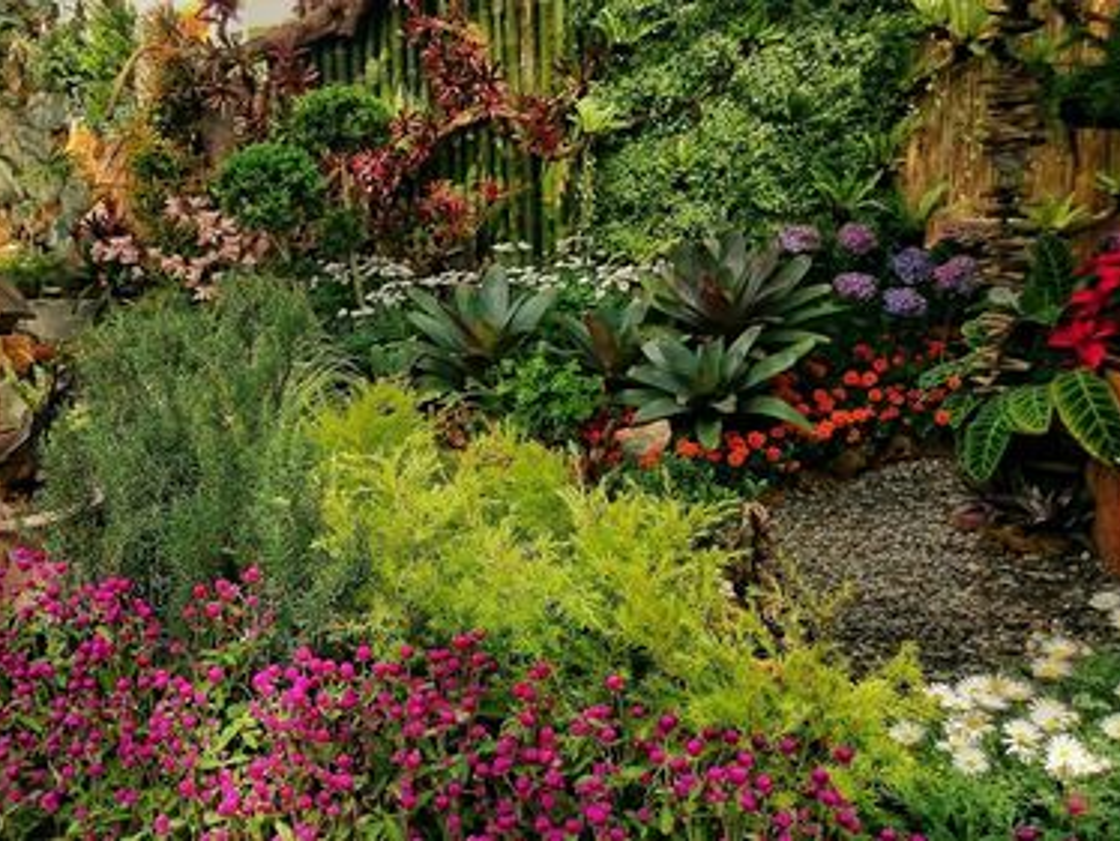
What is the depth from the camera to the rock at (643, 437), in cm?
563.3
